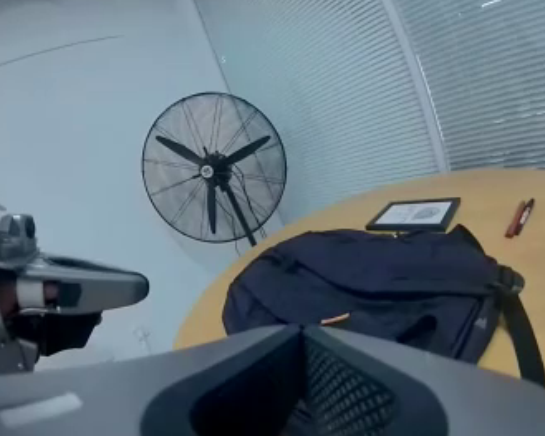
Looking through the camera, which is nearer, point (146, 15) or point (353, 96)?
point (353, 96)

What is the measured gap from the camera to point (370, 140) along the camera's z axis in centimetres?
97.8

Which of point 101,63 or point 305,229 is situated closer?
point 305,229

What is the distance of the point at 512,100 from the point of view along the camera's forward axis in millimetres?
525

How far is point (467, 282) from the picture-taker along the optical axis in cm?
21.9

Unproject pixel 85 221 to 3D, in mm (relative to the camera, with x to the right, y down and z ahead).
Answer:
(-1082, 30, 1291)

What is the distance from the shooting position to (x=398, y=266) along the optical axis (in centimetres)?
32.3

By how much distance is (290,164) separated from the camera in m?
1.399

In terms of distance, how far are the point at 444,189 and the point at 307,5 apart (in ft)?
3.128

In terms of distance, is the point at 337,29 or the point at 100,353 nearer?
the point at 337,29

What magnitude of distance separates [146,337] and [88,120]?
1359mm

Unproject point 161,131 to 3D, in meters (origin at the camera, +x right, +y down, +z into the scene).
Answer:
(-0.578, -0.435, 1.205)

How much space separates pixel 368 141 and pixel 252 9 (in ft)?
3.060

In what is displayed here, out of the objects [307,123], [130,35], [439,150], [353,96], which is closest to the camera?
[439,150]

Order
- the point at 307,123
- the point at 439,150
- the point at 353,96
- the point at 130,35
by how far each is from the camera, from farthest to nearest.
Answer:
1. the point at 130,35
2. the point at 307,123
3. the point at 353,96
4. the point at 439,150

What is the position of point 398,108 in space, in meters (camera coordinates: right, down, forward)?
(0.477, -0.420, 0.828)

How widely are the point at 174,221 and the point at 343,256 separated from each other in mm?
1115

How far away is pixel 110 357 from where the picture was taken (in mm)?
1335

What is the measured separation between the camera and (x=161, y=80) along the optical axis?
56.84 inches

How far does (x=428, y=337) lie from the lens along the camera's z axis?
0.637ft

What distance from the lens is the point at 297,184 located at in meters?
1.437

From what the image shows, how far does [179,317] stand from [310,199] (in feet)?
3.735

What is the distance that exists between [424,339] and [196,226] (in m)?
1.280
